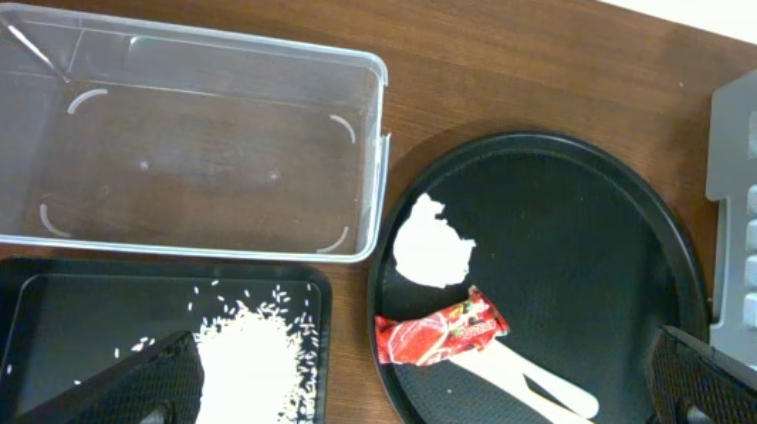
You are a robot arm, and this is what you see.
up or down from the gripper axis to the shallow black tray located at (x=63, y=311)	down
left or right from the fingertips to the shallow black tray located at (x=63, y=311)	left
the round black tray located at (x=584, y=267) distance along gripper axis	344 mm
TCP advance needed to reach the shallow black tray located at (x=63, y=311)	231 mm
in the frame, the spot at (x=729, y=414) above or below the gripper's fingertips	below
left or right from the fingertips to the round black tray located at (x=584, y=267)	right
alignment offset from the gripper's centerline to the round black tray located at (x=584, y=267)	right by 165 mm and down by 224 mm
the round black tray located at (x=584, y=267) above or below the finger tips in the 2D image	above
